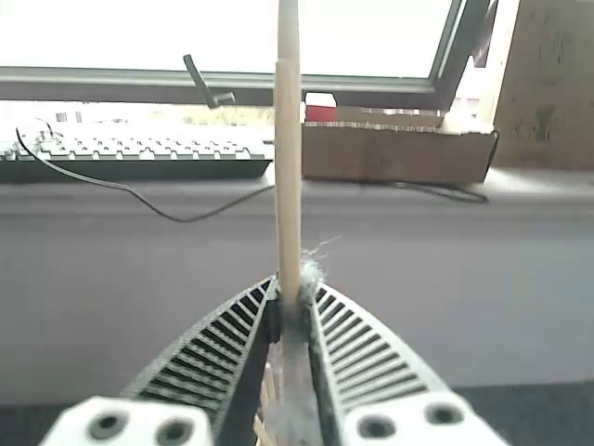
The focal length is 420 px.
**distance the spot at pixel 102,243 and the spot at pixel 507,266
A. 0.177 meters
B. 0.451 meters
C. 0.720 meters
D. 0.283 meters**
B

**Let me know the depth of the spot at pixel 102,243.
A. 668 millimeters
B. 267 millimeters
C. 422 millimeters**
C

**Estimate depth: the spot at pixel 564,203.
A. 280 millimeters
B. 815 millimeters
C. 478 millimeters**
C

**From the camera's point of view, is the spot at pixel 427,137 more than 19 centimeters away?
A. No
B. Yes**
B

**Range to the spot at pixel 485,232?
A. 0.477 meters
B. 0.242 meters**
A

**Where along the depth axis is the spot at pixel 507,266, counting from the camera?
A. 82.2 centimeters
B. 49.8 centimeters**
B

